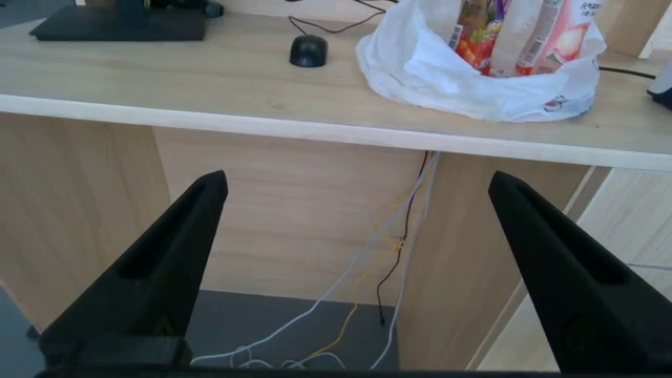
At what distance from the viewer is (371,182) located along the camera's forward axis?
2.963ft

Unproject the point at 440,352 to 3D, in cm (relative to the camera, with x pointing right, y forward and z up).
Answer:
(24.1, 75.7, -34.1)

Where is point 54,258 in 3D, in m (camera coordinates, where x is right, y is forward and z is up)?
(-0.506, 0.623, -0.109)

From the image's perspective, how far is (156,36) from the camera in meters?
0.504

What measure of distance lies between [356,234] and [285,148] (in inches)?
13.51

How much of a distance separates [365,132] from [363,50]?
0.167 m

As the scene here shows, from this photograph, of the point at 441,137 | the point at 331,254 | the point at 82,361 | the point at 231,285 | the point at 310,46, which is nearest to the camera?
the point at 82,361

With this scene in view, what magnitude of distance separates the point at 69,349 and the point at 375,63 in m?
0.403

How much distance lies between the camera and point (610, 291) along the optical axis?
7.7cm

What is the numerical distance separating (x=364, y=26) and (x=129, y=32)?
41.2cm

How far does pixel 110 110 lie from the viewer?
335 mm

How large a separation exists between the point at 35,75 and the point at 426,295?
847 millimetres

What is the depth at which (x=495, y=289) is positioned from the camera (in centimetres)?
54.2

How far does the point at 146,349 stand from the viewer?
2.50 inches

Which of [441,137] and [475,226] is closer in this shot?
[441,137]

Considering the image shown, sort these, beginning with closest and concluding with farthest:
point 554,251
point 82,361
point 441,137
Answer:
point 82,361
point 554,251
point 441,137

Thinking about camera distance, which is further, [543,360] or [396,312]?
[396,312]

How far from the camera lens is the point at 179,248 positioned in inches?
3.54

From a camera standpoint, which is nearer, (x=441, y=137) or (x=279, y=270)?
(x=441, y=137)

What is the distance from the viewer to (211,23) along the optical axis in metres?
0.597

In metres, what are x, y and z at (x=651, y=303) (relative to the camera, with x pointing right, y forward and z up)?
(0.071, 0.075, -0.023)

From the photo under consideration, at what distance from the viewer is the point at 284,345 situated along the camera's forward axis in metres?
1.106

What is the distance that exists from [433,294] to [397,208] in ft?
0.809
